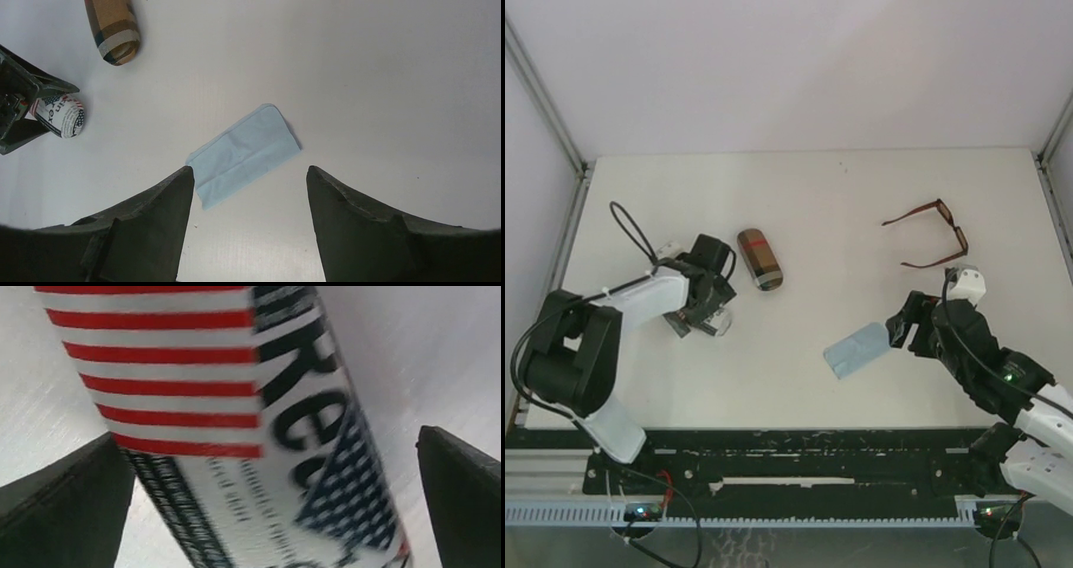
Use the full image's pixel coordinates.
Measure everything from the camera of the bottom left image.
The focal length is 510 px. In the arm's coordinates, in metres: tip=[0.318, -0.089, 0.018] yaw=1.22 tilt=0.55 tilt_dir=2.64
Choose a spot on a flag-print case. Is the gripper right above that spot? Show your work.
Flag-print case: pixel (181, 331)
Where the gripper would land: (276, 440)
Offset right in the picture ≈ -0.022 m
Offset up in the picture ≈ 0.042 m
Picture right, in the arm's axes = (cos(yaw), sin(yaw)) = (cos(1.22), sin(1.22)) = (0.344, 0.939)
Picture up, in the arm's axes = (-sin(yaw), cos(yaw)) = (-0.939, 0.344)
Move = offset right × picture right + offset up × picture up = -0.022 × (0.344, 0.939) + 0.042 × (-0.939, 0.344) = (-0.047, -0.006) m
Target = tip + move = (0.318, -0.089) + (-0.047, -0.006) = (0.271, -0.095) m
Distance to move = √((-0.047)² + (-0.006)²) = 0.047 m
Lined up (within 0.02 m)? 0.047 ≥ 0.02, so no
